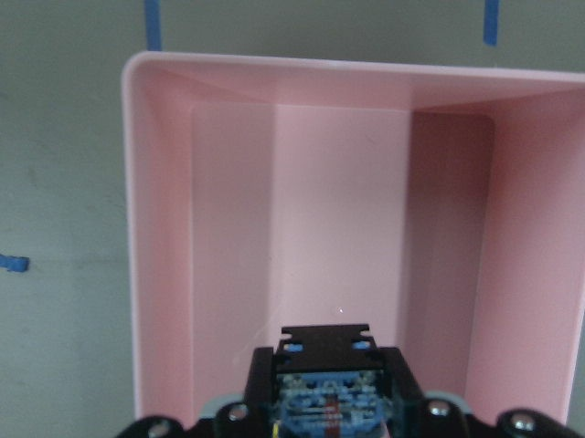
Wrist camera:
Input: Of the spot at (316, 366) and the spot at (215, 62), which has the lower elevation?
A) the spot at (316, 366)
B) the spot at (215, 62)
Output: B)
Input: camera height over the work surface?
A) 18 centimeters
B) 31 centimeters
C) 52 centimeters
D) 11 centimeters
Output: B)
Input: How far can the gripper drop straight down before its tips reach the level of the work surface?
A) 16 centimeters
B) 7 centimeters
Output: A)
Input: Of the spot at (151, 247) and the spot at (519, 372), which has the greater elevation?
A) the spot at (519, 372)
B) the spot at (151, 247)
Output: B)
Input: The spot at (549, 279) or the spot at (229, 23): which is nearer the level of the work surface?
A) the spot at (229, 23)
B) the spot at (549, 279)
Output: A)
